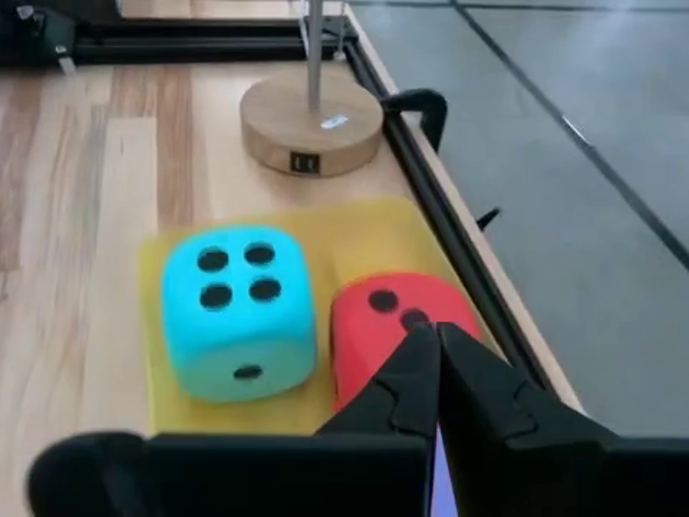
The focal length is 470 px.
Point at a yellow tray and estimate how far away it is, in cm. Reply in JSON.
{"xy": [366, 239], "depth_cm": 40.1}
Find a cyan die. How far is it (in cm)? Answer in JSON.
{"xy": [238, 296], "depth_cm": 24.9}
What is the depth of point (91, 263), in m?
0.34
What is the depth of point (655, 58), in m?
2.92
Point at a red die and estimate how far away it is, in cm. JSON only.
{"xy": [398, 300], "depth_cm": 26.3}
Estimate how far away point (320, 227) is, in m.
0.40
